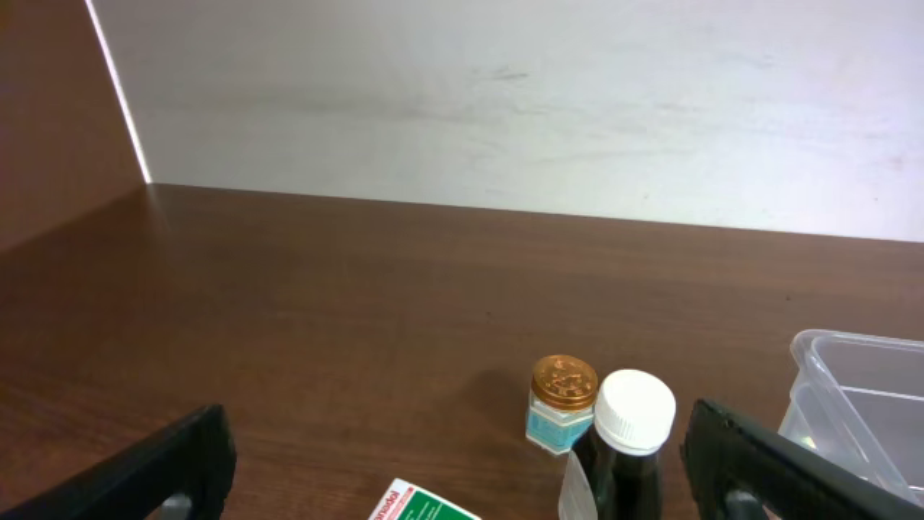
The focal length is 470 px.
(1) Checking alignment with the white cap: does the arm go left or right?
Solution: right
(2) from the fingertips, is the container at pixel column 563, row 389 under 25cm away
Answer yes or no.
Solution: yes
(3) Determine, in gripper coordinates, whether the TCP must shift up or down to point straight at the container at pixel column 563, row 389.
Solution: down
